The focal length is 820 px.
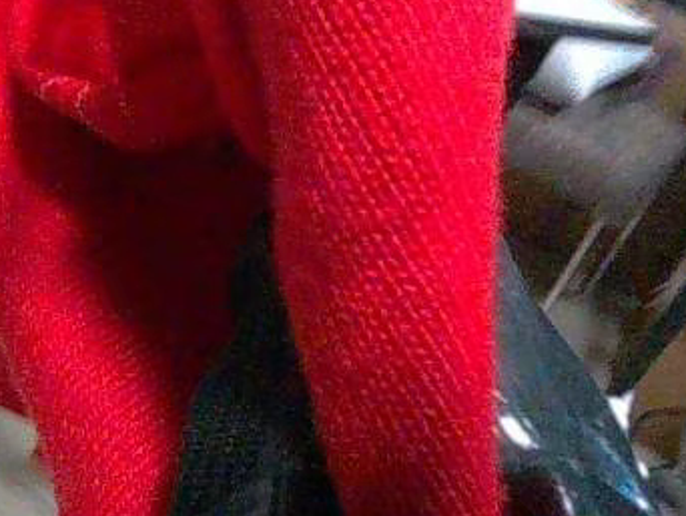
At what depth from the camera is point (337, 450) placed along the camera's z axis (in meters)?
0.058

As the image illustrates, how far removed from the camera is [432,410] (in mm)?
55

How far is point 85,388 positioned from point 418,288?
0.155 feet

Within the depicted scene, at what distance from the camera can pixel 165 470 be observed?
8.1 cm

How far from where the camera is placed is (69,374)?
3.46 inches

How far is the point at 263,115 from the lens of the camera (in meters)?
0.062

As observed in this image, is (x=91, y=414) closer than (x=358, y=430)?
No

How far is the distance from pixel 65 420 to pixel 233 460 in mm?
30

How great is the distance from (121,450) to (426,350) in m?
0.042

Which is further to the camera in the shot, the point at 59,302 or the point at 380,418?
the point at 59,302

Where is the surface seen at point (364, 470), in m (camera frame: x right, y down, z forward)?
(0.001, 0.014, 0.057)

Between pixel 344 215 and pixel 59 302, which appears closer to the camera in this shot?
pixel 344 215

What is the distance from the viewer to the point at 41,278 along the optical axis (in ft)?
0.313

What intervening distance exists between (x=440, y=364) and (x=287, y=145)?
0.70 inches

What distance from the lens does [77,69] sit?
0.100 meters

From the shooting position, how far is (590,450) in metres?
0.068

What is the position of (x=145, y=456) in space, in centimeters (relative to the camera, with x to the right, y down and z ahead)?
(-2.0, 2.0, 8.2)

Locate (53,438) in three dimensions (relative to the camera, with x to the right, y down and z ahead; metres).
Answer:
(-0.031, 0.019, 0.087)

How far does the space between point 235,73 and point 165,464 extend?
0.041m

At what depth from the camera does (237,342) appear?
7.1 cm
